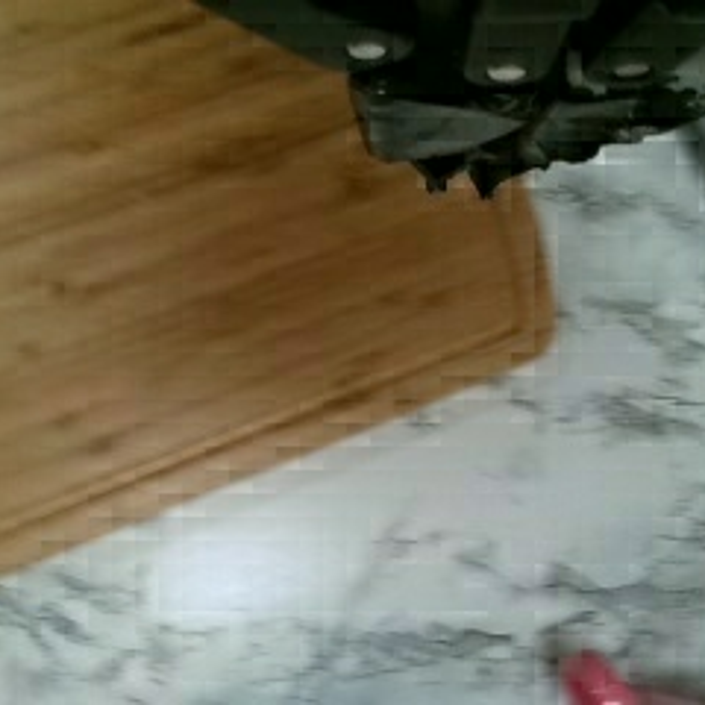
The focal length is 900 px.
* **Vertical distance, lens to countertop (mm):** 414
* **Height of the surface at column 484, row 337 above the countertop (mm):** 17
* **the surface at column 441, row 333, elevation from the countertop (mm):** 17
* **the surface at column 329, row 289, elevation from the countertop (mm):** 15
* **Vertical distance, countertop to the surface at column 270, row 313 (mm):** 15
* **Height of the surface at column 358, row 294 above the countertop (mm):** 16
